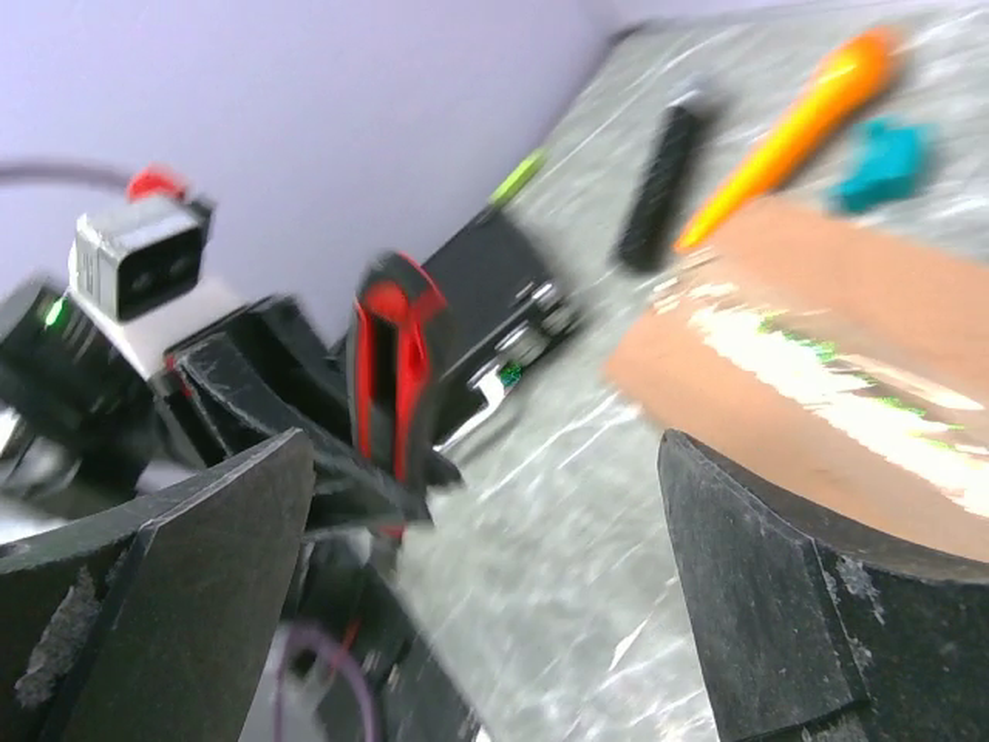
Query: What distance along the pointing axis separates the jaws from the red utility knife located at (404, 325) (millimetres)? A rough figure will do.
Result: 71
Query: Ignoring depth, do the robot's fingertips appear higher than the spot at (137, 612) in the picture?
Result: yes
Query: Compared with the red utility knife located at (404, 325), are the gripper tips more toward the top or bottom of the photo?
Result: bottom
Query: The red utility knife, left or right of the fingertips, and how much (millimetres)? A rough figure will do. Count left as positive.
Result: +32
